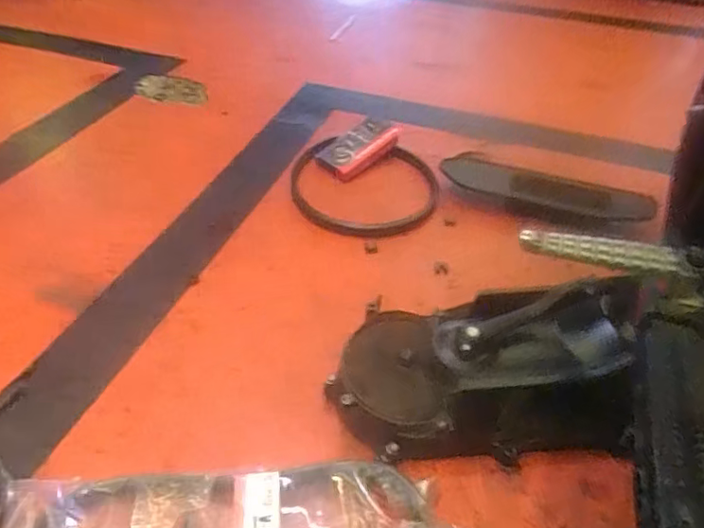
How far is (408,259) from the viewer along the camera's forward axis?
773 mm

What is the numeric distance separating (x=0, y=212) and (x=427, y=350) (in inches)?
29.34

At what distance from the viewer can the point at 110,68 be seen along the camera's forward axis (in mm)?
1328

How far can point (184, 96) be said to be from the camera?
1.24 m

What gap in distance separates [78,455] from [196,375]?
139 mm

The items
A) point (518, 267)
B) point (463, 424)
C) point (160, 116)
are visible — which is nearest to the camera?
point (463, 424)

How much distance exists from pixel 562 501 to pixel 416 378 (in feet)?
0.60

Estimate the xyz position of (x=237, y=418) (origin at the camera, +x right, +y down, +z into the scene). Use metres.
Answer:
(-0.124, 0.167, 0.583)

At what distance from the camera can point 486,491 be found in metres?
0.53

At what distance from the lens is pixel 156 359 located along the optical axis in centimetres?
63.0

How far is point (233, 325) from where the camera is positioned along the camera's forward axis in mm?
667

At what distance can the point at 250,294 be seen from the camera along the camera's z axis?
70.5 cm

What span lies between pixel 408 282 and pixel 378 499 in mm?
318

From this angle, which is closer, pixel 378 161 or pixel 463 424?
pixel 463 424

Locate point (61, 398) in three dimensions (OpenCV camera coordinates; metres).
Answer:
(-0.319, 0.148, 0.593)

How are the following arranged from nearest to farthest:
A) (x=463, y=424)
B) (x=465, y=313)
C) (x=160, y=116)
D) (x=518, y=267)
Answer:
(x=463, y=424) < (x=465, y=313) < (x=518, y=267) < (x=160, y=116)

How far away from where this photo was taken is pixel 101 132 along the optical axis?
98.1 centimetres

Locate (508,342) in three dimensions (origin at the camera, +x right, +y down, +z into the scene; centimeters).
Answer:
(16.4, 8.2, 56.4)

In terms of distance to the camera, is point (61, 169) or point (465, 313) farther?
point (61, 169)

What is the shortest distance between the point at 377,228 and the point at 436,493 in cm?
41.4

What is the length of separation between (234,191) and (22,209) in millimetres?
354

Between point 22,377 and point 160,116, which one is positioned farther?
point 160,116

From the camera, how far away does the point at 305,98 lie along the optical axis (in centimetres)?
110.7
